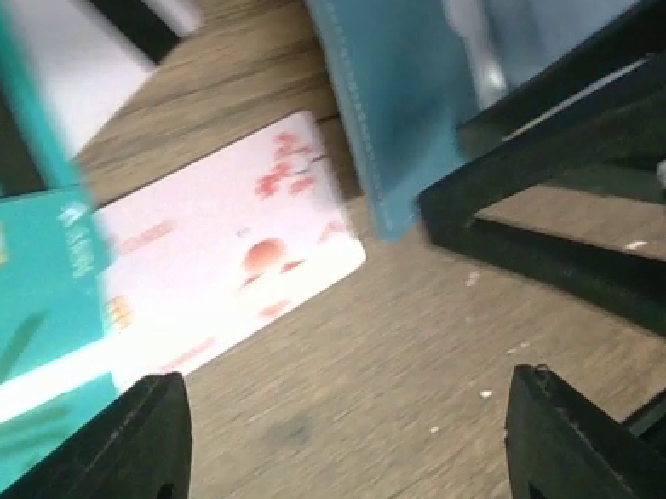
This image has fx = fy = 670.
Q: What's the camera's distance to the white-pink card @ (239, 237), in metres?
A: Estimated at 0.189 metres.
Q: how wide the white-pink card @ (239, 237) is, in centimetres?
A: I'd estimate 7.1 centimetres.
